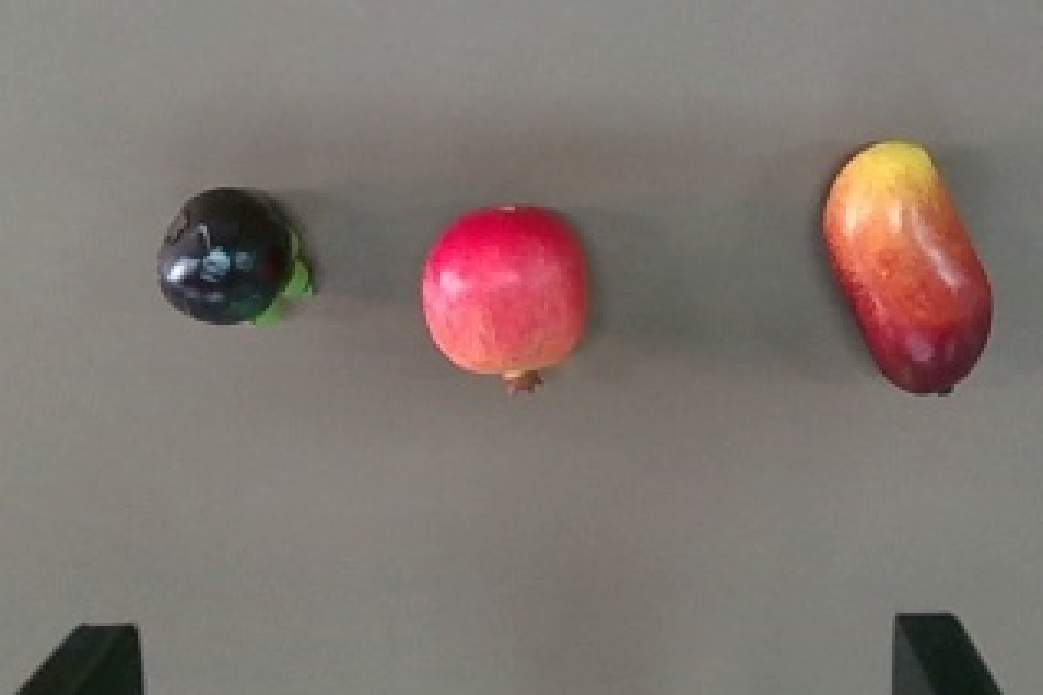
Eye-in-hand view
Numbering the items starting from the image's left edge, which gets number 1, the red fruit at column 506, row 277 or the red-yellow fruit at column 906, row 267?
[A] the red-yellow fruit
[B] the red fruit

[B] the red fruit

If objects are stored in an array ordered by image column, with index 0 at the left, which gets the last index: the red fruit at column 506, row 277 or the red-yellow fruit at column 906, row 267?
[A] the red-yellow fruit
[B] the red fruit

[A] the red-yellow fruit

